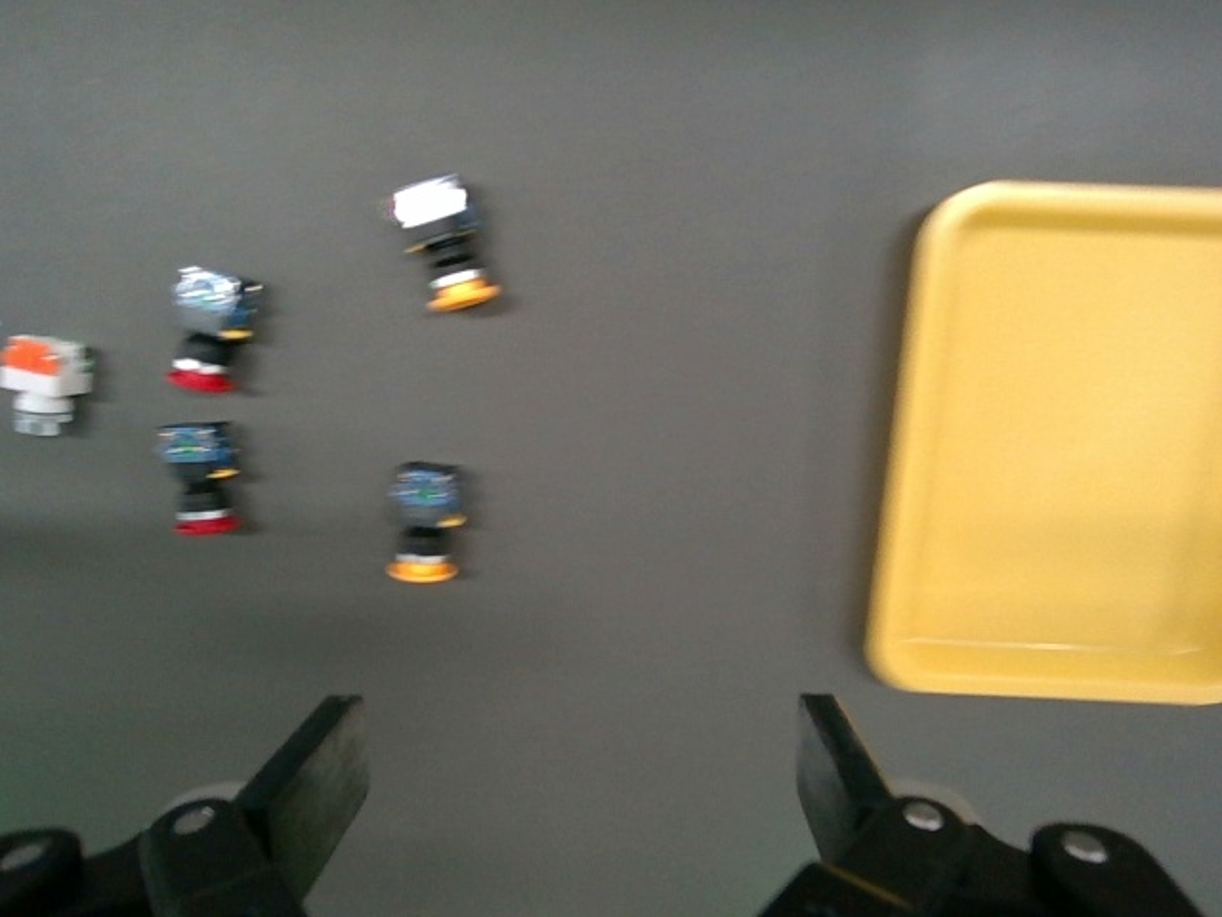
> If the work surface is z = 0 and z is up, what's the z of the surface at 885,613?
Its height is 2.2 cm.
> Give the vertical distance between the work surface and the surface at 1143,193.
It's 1.9 cm up.
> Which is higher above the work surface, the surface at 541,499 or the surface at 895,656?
The surface at 895,656 is higher.
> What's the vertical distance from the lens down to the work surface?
The camera is at 49.3 cm.
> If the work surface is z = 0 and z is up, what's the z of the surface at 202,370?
It's 2.6 cm up.
